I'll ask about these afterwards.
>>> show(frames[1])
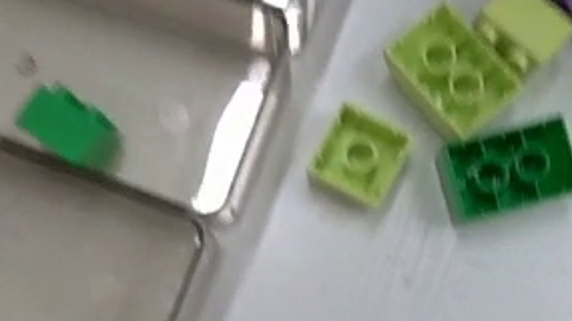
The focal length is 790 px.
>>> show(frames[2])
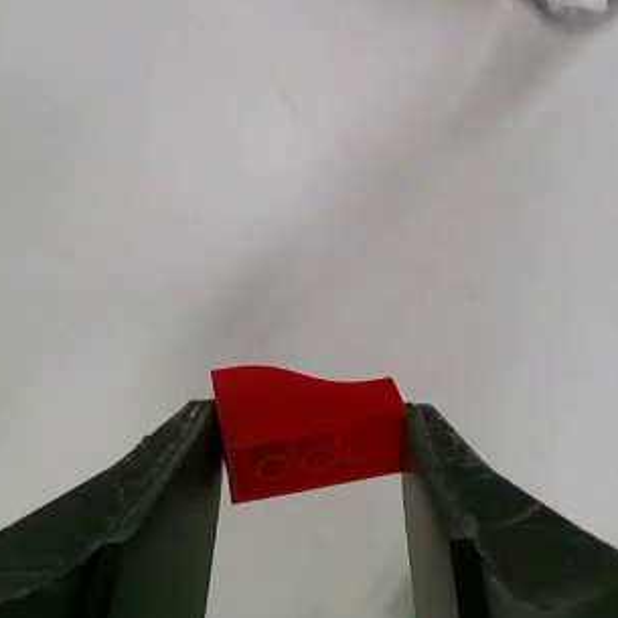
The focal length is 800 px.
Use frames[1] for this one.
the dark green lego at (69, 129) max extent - 1.8 inches.
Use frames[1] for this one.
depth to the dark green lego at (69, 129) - 12.1 inches.
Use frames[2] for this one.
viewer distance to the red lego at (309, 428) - 5.5 inches.
